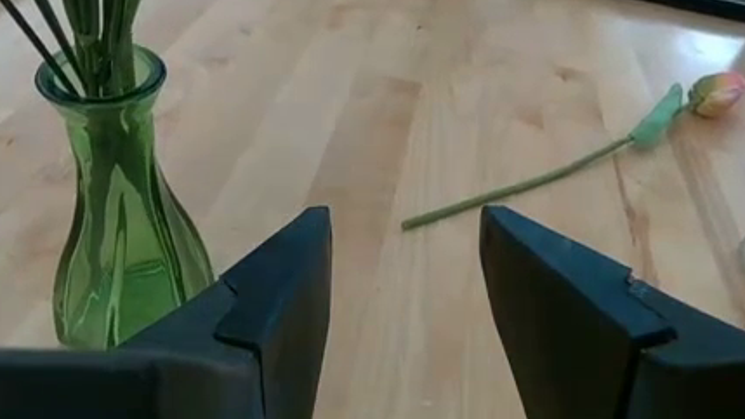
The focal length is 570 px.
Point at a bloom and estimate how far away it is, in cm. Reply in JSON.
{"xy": [718, 91], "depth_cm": 44.0}
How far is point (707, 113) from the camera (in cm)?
44.9
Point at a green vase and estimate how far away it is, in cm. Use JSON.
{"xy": [134, 270], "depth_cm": 20.1}
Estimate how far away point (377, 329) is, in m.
0.256
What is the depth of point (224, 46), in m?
0.435
